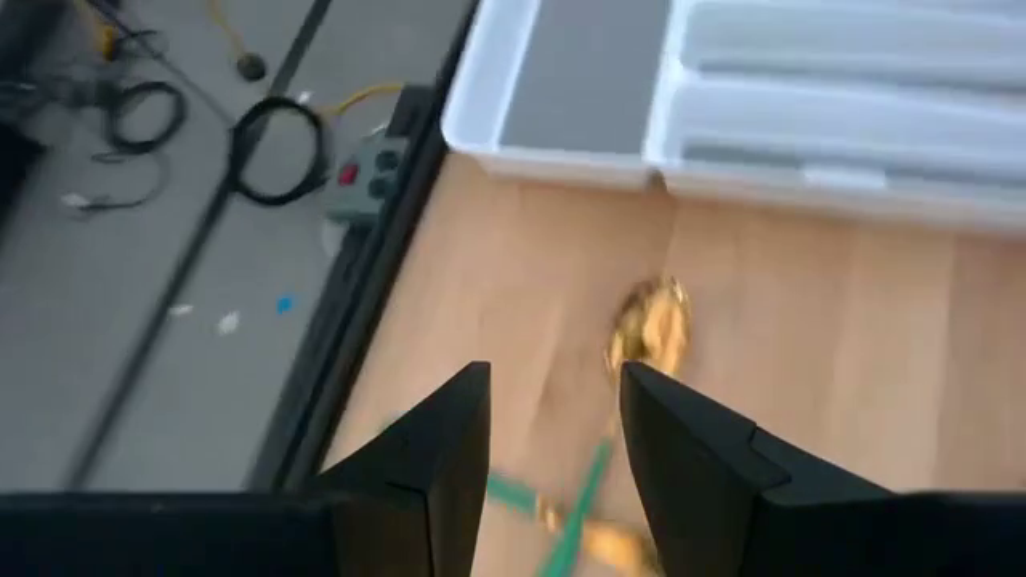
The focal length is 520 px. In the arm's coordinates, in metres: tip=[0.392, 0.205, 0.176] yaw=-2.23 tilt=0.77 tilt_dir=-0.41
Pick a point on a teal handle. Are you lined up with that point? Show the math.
Teal handle: at (561, 555)
Spot straight below the gripper: (618, 456)
Error right in the image ≈ -0.031 m
Error up in the image ≈ -0.047 m
Image right, in the arm's axes = (cos(yaw), sin(yaw)) = (cos(-2.23), sin(-2.23)) = (-0.612, -0.790)
Image up, in the arm's axes = (-sin(yaw), cos(yaw)) = (0.790, -0.612)
Move = error right × image right + error up × image up = -0.031 × (-0.612, -0.790) + (-0.047) × (0.790, -0.612) = (-0.018, 0.053) m
Target = tip + move = (0.392, 0.205) + (-0.018, 0.053) = (0.374, 0.258) m
Distance to move = √((-0.018)² + 0.053²) = 0.056 m
Lined up (within 0.02 m)? 0.056 ≥ 0.02, so no
